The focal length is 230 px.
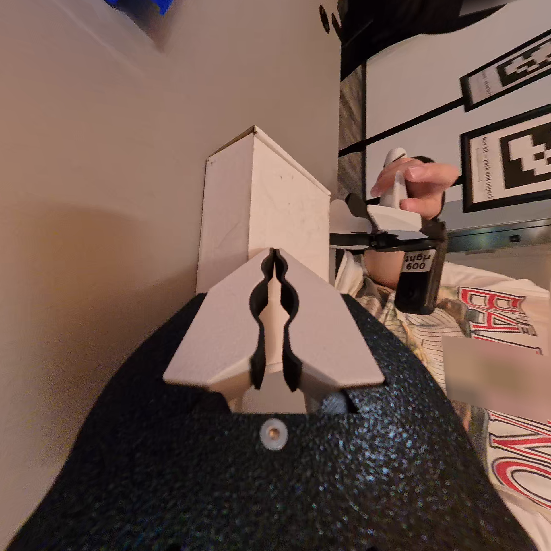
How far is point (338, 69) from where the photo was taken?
40.6 cm

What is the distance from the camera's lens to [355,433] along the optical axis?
0.050 meters

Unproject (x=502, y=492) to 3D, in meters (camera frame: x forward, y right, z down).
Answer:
(0.259, 0.254, 0.243)

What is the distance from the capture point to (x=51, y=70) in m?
0.113

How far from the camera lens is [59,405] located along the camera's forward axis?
10.9 centimetres

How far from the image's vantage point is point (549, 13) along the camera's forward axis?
6.591ft

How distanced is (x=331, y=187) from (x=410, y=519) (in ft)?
1.224

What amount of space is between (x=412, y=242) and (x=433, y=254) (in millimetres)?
51

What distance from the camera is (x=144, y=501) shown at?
4.1 centimetres

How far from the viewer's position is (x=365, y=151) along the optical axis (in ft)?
9.527

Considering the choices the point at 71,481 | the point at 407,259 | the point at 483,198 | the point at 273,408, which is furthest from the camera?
the point at 483,198

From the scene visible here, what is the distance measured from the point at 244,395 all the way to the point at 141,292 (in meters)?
0.124

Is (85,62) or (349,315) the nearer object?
(349,315)

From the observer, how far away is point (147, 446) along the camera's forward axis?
0.048 m

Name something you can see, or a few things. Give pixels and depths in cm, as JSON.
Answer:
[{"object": "white mailer box", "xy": [268, 208], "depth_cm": 15.3}]

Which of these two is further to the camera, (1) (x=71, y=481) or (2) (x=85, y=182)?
(2) (x=85, y=182)

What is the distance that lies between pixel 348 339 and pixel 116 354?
12.5 centimetres

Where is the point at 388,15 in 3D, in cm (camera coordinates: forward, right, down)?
(69.2, 33.8, -78.0)
